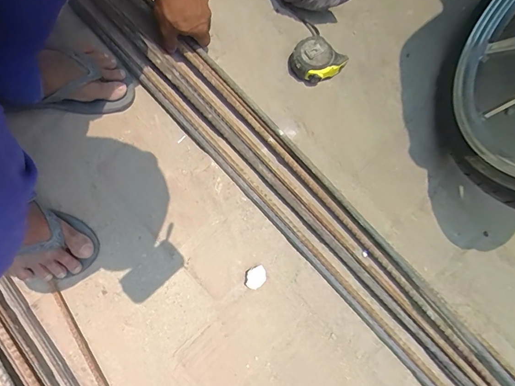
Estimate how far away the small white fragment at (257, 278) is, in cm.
57.3
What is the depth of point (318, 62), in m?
0.599
